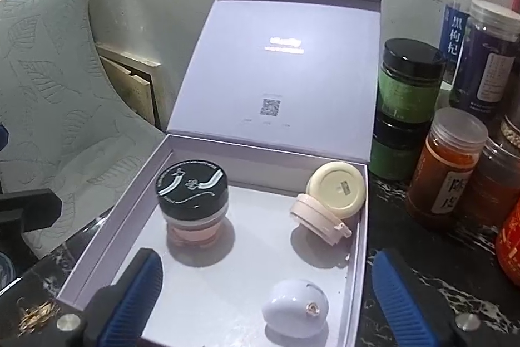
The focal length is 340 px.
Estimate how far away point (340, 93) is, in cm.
36.7
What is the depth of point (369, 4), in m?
0.404
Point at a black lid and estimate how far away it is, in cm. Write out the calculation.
Position in the image: (191, 191)
Opposite edges: (158, 197), (227, 183)
Size in the image = √((227 - 158)² + (197 - 183)²) = 70 px
Actual size ≈ 6.5 cm
Distance = focal length × actual size / size in the image = 340 × 6.5 / 70 = 31.6 cm
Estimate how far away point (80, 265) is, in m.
0.249
